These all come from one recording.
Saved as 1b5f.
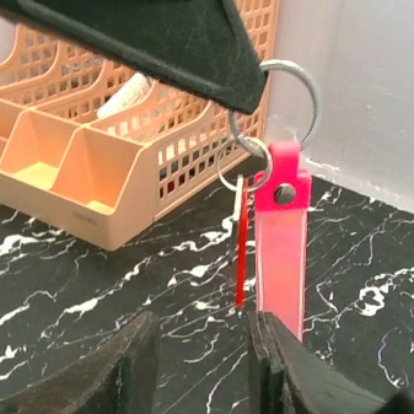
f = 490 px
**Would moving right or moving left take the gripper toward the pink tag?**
right

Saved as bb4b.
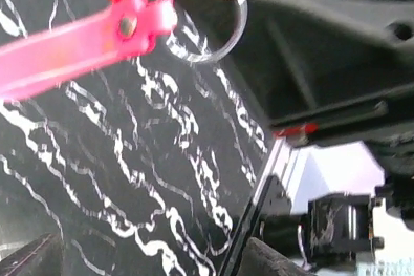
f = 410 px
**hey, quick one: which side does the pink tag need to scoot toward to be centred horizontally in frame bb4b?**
right

